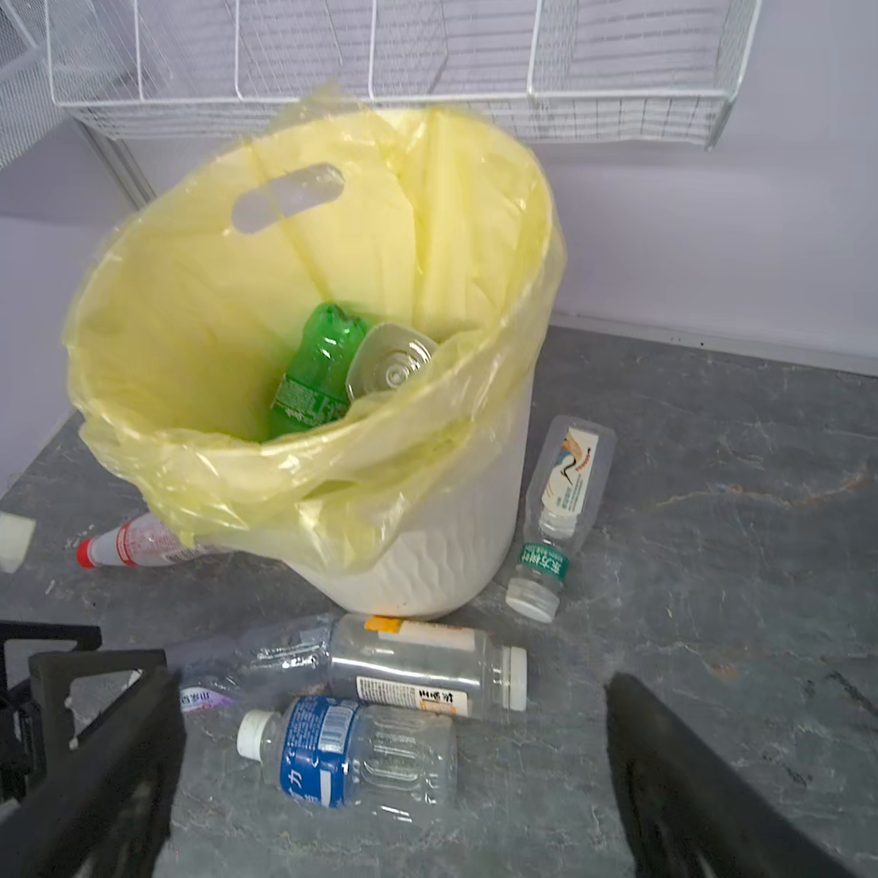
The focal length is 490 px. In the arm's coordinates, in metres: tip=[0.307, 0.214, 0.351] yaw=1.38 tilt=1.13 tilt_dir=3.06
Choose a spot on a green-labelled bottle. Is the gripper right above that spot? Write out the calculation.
Green-labelled bottle: pixel (309, 404)
Spot straight below the gripper: (489, 794)
Offset right in the picture ≈ -0.112 m
Offset up in the picture ≈ 0.248 m
Picture right, in the arm's axes = (cos(yaw), sin(yaw)) = (cos(1.38), sin(1.38)) = (0.190, 0.982)
Picture up, in the arm's axes = (-sin(yaw), cos(yaw)) = (-0.982, 0.190)
Move = offset right * picture right + offset up * picture up = -0.112 * (0.190, 0.982) + 0.248 * (-0.982, 0.190) = (-0.265, -0.063) m
Goal = tip + move = (0.307, 0.214) + (-0.265, -0.063) = (0.042, 0.151) m
Distance to move = sqrt((-0.265)^2 + (-0.063)^2) = 0.272 m
Lined up (within 0.02 m)? 0.272 >= 0.02, so no
